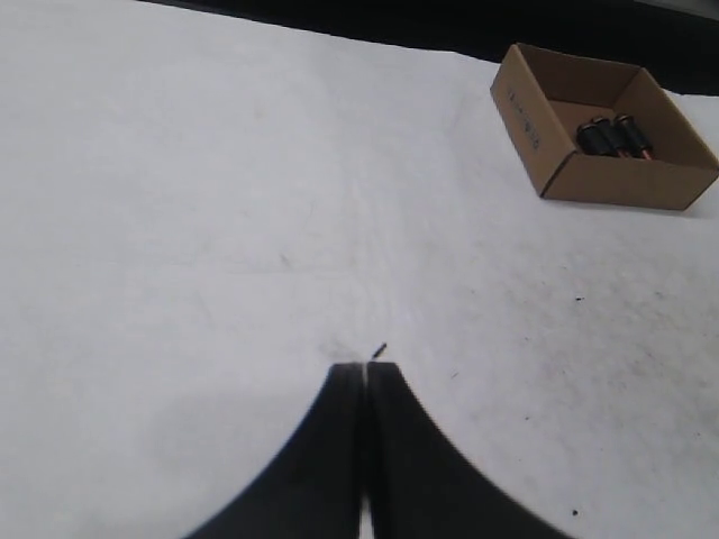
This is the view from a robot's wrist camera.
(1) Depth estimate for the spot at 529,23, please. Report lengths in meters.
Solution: 0.674 m
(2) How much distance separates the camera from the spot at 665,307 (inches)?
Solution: 15.9 in
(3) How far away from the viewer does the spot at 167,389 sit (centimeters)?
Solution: 27.2 cm
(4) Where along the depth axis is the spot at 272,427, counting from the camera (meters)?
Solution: 0.273 m
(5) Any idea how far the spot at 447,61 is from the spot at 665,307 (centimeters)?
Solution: 31.2 cm
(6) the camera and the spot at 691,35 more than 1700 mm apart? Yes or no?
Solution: no
